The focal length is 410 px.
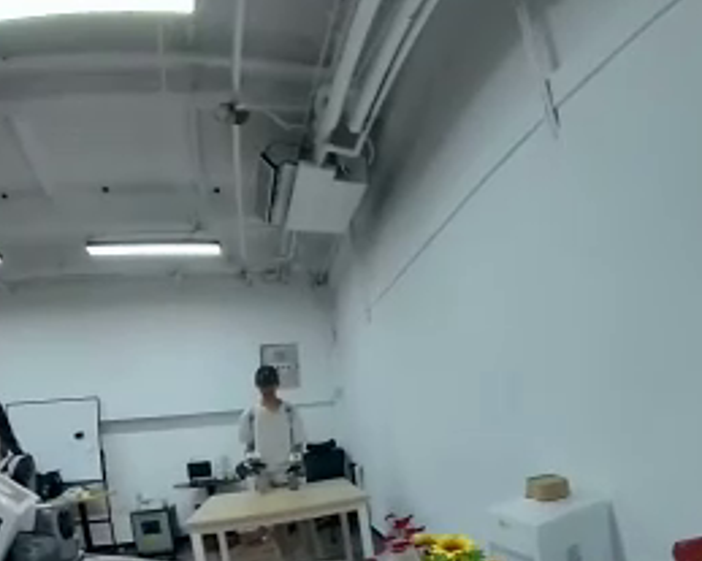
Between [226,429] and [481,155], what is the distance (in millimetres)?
4538

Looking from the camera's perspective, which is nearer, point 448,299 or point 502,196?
point 502,196

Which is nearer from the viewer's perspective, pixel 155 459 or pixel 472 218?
pixel 472 218

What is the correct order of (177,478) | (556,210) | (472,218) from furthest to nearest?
(177,478)
(472,218)
(556,210)

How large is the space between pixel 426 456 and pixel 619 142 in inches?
85.96

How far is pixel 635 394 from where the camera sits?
924mm

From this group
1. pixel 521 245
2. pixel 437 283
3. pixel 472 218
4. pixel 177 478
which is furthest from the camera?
pixel 177 478

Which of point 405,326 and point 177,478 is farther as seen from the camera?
point 177,478

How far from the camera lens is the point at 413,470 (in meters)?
2.743

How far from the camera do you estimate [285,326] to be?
5.606 m

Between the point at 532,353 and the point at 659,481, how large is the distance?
71.3cm

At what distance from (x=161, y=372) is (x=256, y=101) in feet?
11.273

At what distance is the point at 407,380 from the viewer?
9.165ft

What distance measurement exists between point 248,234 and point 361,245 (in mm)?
1416

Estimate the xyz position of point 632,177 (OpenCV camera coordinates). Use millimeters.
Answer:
(771, -337, 990)

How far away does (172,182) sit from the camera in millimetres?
4123

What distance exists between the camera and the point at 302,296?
5782mm

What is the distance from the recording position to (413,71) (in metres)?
2.895

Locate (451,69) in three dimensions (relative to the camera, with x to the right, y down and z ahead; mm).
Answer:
(504, -1249, 2306)

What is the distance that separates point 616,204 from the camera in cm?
104.9

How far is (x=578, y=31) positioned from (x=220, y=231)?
4.221 metres

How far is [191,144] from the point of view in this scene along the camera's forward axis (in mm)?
3663

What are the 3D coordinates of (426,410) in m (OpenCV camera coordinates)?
(0.447, 0.813, 2.477)
